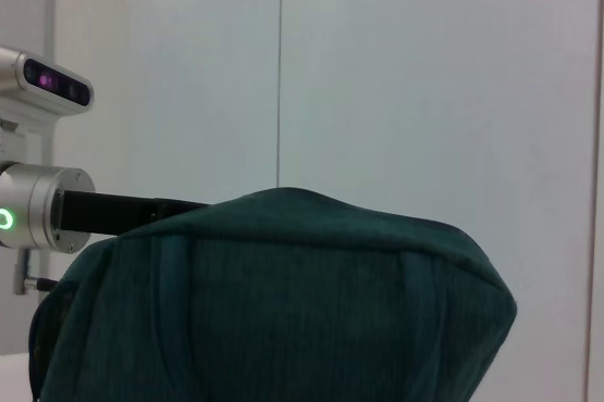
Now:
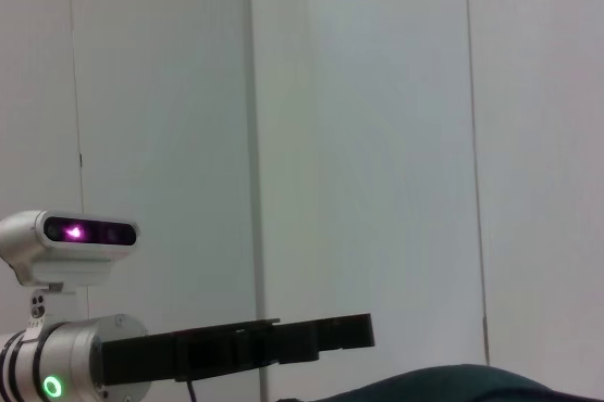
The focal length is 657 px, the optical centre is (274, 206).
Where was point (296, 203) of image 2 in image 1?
[97, 142]
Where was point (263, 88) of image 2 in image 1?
[67, 28]
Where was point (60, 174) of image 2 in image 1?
out of view
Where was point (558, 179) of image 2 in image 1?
[342, 103]
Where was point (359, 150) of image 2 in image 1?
[169, 86]
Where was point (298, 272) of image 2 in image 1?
hidden
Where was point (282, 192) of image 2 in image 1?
[81, 133]
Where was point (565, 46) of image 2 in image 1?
out of view
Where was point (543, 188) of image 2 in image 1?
[330, 111]
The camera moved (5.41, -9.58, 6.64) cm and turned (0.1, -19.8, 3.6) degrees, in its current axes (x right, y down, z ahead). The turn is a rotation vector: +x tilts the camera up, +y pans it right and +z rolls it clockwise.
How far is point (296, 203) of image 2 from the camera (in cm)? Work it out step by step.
Match in image 1: (97, 142)
Lens distortion: small
With the camera's turn undone = (97, 142) rotated by (-0.1, 19.8, -3.6) degrees = (325, 149)
Disparity in y = 149 − 203 = -54 px
Pixels from centre = 149 − 206 = -57 px
Depth = (focal length × move down − pixels from centre × move ahead) / disparity = (657 × (-9.58) − (-57) × 6.64) / (-54) = (-6294.06 − (-378.48)) / (-54) = -5915.58 / (-54) = 109.5 cm
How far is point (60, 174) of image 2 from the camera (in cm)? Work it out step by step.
Match in image 1: out of view, so can't triangulate
Estimated depth ≈ 119.0 cm
